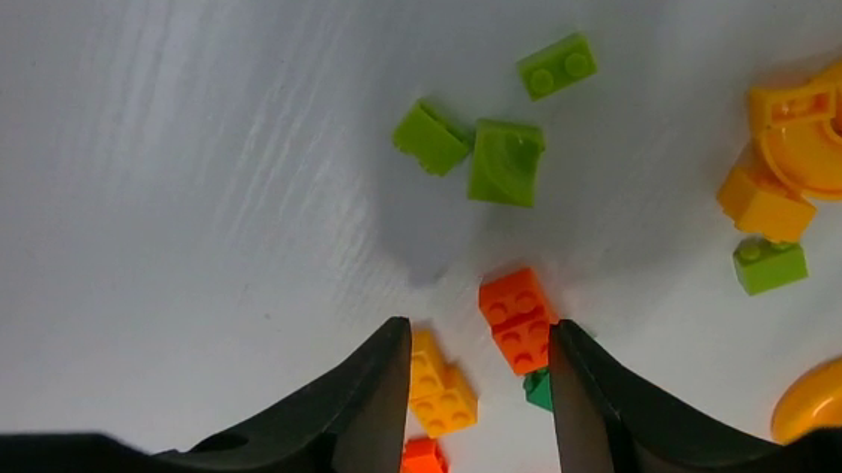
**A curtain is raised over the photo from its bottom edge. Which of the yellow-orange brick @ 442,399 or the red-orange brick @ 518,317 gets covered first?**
the yellow-orange brick

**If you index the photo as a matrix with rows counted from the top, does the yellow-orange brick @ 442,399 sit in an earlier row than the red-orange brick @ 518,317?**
no

